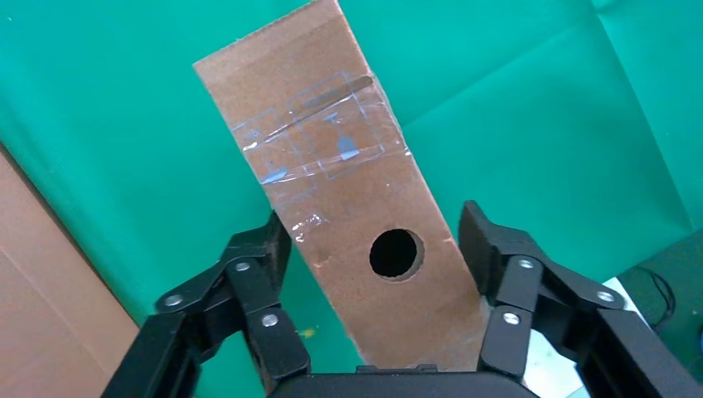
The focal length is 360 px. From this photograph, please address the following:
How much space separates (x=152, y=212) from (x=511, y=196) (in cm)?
35.7

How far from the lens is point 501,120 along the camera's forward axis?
0.357 m

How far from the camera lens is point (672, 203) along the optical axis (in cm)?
39.5

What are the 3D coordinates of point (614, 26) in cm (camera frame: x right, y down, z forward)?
(25.6, -17.3, 34.9)

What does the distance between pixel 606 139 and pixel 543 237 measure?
120 millimetres

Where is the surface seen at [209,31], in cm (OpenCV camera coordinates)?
(-12.3, -14.9, 30.8)

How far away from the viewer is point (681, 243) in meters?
0.417

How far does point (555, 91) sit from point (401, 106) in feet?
0.513

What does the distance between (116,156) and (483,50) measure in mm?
352

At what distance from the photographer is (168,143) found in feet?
1.066

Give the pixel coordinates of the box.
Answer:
(332, 166)

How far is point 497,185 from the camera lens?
371mm

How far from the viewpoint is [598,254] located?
40.0 centimetres

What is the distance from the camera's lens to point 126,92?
1.024 ft

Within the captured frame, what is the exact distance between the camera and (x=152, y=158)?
32.6 centimetres
